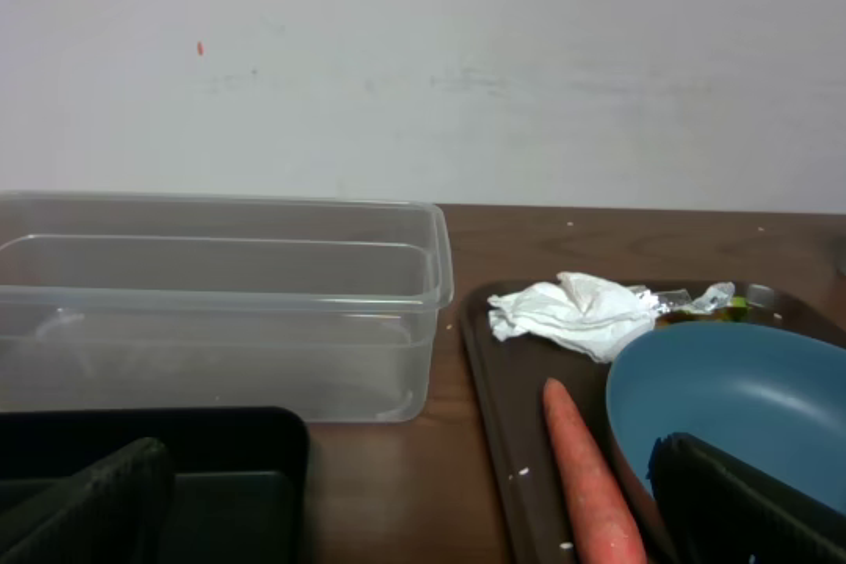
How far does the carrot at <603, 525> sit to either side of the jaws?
3.4 in right, more or less.
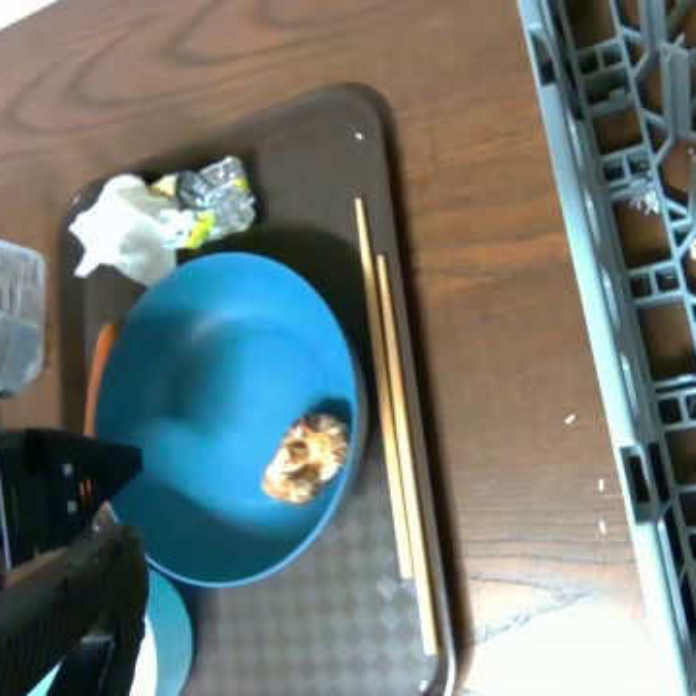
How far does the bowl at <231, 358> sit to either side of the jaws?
5.6 in left, more or less.
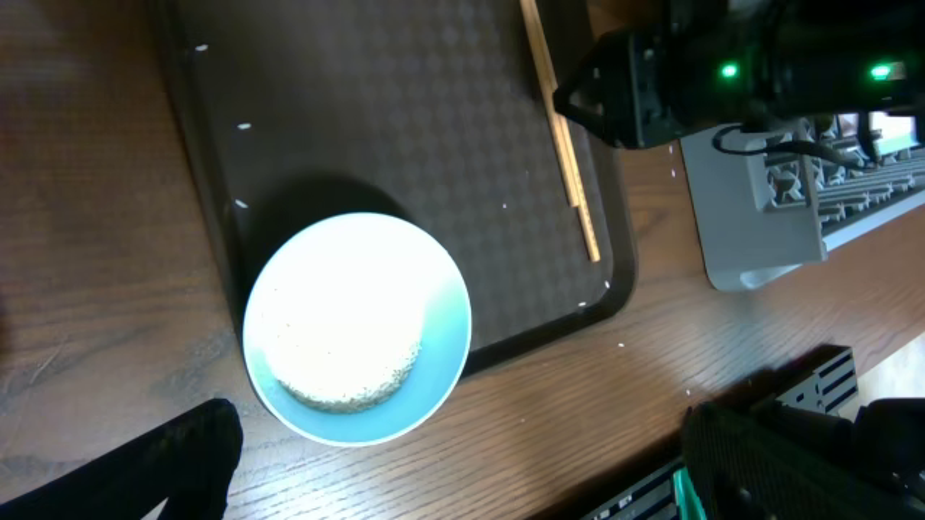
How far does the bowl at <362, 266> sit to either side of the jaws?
2.4 in left, more or less.
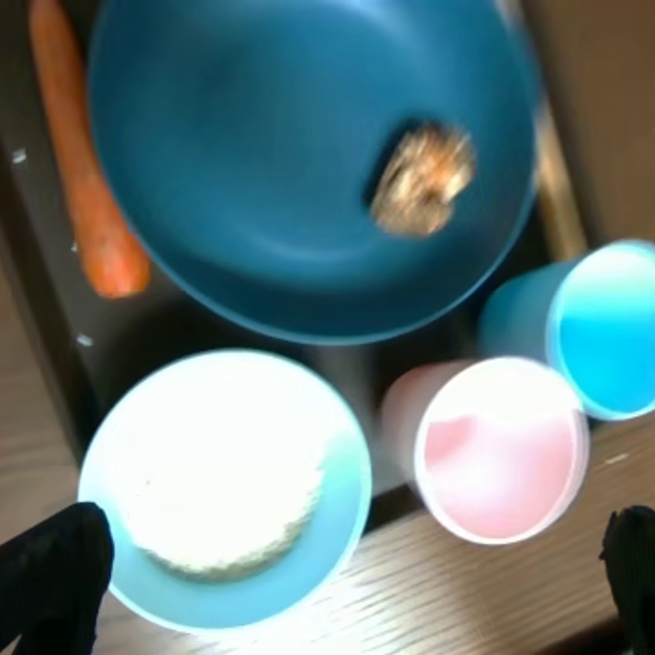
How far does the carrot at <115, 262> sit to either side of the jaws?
4.2 in left, more or less.
